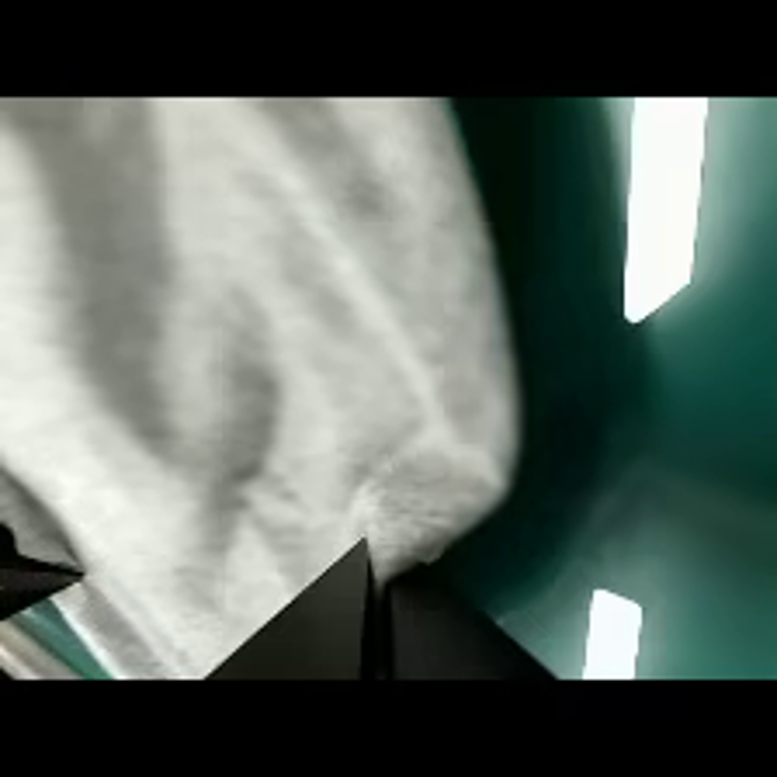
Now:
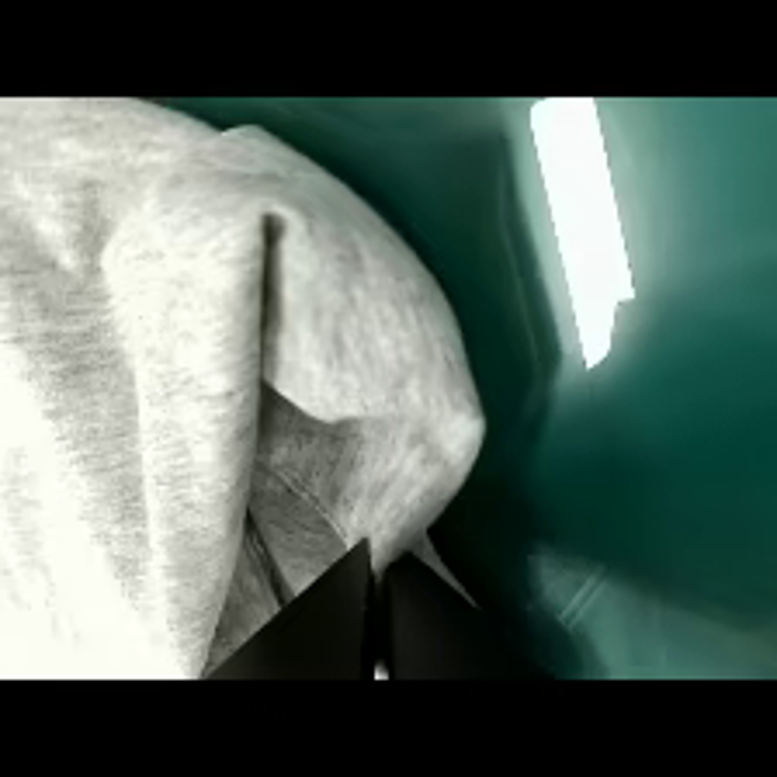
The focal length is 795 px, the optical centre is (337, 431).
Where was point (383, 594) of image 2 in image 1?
on the gripper
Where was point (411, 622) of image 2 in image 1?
on the gripper
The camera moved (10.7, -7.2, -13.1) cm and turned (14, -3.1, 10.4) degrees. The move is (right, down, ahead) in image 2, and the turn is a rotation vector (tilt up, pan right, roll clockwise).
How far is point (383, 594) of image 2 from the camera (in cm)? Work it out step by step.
In image 1: it moves with the camera, so can't triangulate
Estimated depth ≈ 17.1 cm
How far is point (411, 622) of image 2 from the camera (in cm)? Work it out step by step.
In image 1: it moves with the camera, so can't triangulate
Estimated depth ≈ 14.8 cm
